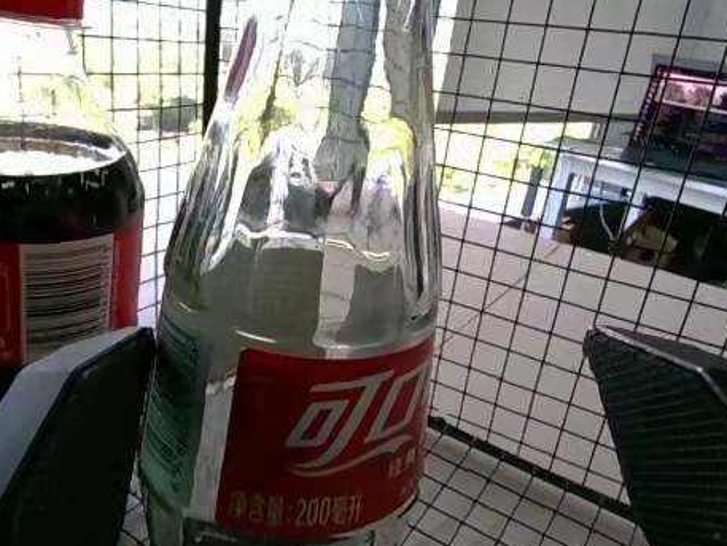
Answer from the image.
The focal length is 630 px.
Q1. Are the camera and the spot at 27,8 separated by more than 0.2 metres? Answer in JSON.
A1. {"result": false}

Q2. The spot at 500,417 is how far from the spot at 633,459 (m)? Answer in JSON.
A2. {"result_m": 0.196}

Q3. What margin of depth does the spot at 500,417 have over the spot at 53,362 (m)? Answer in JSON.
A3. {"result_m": 0.200}

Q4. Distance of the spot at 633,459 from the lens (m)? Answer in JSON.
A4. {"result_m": 0.089}

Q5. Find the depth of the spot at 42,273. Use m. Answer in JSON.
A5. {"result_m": 0.133}

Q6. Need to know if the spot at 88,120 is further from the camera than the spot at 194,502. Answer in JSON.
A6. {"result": true}

